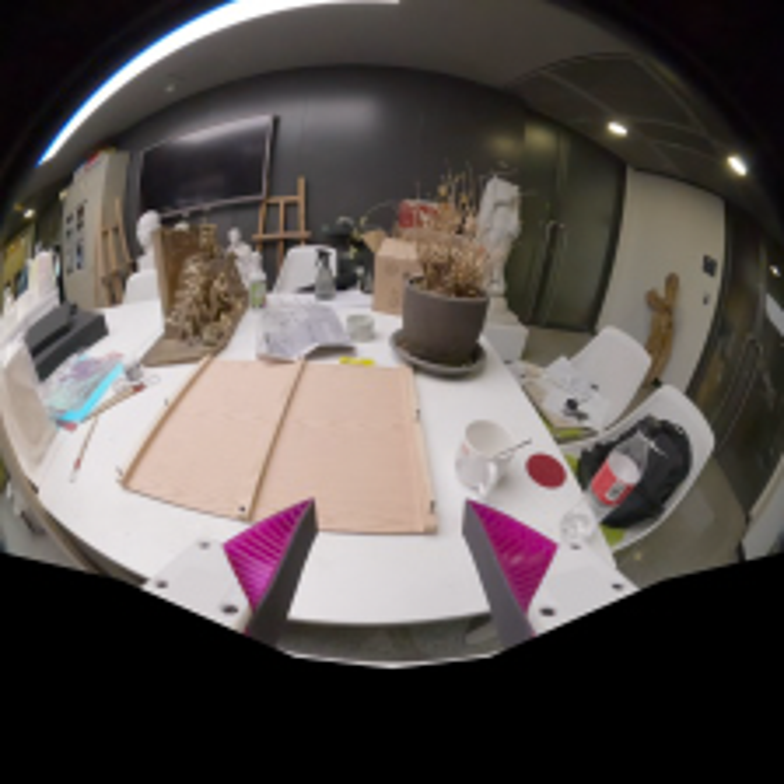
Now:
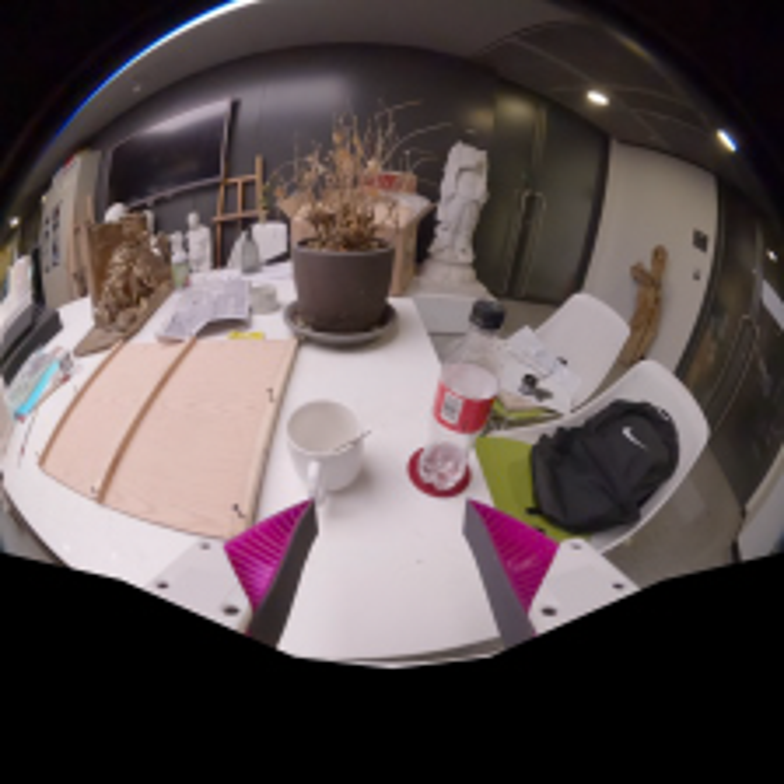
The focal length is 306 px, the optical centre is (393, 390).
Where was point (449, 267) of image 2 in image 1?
hidden
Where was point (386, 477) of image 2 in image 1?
[518, 482]
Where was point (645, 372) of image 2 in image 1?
[664, 396]
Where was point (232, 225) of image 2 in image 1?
[274, 245]
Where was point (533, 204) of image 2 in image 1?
[556, 234]
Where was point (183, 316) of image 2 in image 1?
[276, 337]
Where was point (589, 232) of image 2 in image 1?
[607, 260]
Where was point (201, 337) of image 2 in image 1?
[310, 360]
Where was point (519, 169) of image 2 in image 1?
[544, 200]
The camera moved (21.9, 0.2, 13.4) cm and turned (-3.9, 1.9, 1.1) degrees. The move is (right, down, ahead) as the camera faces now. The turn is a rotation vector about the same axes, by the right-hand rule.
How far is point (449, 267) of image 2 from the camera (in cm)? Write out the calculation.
In image 1: hidden, so can't triangulate
Depth by eye ≈ 223.3 cm
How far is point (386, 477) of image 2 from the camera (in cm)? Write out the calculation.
In image 1: (518, 482)
Lens distortion: too large to triangulate
Depth by eye ≈ 39.7 cm
